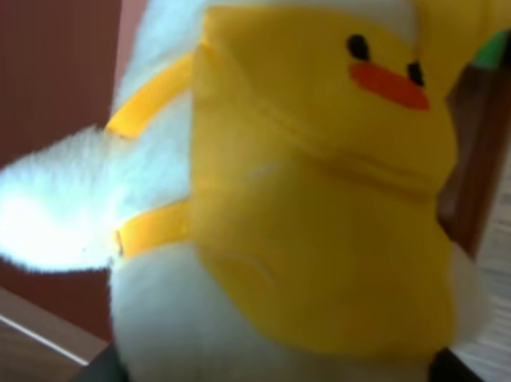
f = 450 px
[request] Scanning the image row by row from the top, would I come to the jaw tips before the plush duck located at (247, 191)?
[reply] no
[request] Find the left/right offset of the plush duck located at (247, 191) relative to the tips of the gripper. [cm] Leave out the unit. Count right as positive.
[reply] -0.3
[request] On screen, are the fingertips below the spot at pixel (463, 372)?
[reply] no
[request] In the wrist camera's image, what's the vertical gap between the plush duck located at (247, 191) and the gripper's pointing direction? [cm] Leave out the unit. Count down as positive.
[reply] -3.8
